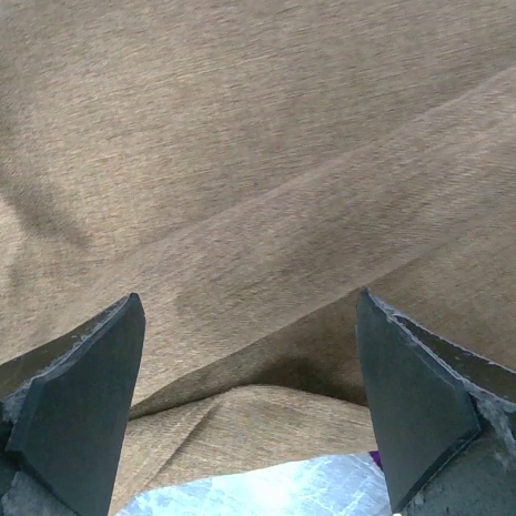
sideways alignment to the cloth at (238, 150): left by 0.6 cm
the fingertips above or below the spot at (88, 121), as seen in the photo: below
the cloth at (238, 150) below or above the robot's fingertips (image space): above
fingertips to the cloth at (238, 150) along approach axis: 9.5 cm
